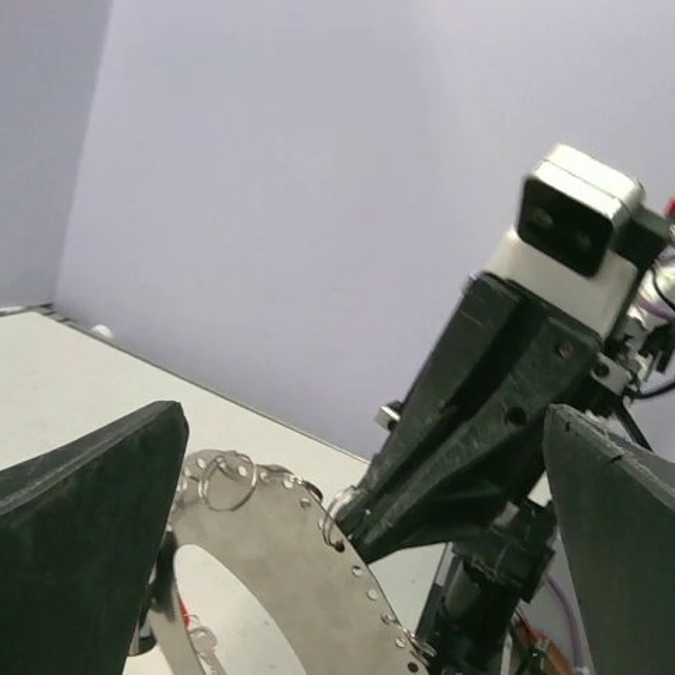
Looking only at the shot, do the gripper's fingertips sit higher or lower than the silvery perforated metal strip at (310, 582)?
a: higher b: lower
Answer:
a
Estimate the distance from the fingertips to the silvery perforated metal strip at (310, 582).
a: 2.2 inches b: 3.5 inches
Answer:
b
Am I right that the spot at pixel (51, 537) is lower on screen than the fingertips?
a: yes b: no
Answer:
a
